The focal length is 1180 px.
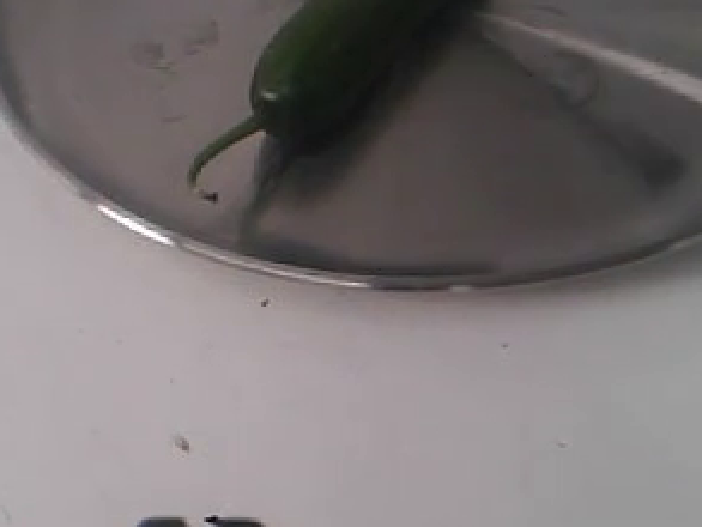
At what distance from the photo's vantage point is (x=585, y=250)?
298 mm

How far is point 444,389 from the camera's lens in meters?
0.275

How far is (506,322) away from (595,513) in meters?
0.054

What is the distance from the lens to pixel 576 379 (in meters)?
0.278

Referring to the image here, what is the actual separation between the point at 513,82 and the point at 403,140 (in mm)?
39

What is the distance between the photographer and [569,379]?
278 millimetres

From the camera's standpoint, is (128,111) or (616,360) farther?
(128,111)

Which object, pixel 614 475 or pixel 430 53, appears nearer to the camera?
pixel 614 475

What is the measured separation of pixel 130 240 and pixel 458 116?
0.099 m

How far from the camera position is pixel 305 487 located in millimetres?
255

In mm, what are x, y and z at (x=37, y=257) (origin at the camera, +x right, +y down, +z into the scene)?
(-83, -2, 304)

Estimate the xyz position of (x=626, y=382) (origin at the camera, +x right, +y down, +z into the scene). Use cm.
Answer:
(6.1, 2.7, 27.8)

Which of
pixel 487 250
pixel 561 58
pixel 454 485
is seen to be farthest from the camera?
pixel 561 58

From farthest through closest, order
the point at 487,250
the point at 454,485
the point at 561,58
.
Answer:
1. the point at 561,58
2. the point at 487,250
3. the point at 454,485

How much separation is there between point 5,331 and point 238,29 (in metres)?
0.131

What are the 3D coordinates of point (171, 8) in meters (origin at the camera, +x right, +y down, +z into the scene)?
(-0.057, -0.081, 0.372)

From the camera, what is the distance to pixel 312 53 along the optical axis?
32.1 centimetres

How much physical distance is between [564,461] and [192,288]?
9.9cm

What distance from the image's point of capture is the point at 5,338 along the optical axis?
0.931 ft

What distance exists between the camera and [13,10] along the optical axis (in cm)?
36.2

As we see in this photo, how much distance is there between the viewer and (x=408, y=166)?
324 mm

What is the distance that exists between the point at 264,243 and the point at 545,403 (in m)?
0.081
